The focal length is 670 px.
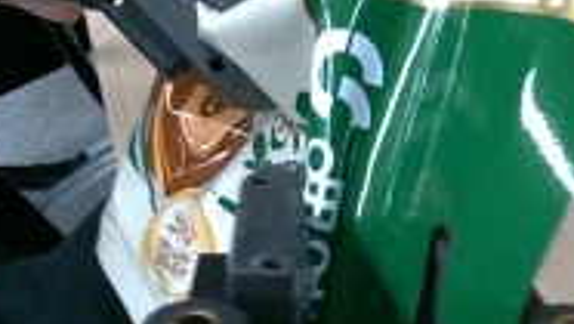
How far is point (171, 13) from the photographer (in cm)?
13.7

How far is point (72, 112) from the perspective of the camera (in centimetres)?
158.0

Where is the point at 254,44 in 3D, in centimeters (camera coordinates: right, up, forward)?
(-0.5, 1.9, 11.0)

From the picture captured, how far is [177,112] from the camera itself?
16.5 cm

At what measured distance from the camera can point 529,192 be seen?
0.233 ft

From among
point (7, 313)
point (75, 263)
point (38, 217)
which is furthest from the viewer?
point (38, 217)

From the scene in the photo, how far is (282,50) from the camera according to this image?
0.353 ft

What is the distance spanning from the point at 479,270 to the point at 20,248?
480 millimetres

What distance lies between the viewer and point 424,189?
0.078 m

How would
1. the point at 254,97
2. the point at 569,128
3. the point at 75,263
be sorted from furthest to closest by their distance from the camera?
1. the point at 75,263
2. the point at 254,97
3. the point at 569,128

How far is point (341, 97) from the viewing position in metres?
0.088

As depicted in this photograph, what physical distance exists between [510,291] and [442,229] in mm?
10

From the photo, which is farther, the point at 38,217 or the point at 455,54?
the point at 38,217

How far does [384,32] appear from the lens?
0.086 metres

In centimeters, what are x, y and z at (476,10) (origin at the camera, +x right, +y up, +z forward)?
(2.1, 1.7, 7.6)

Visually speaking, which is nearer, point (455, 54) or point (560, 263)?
point (455, 54)

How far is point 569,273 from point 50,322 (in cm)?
23.9

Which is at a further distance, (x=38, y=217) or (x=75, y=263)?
(x=38, y=217)

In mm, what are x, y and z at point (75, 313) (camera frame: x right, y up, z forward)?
(-99, -71, 313)

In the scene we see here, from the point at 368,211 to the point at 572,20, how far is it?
3.2 centimetres

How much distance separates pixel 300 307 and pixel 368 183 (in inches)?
0.78

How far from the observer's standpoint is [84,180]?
1404 mm

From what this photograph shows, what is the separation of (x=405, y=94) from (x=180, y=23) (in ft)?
0.226
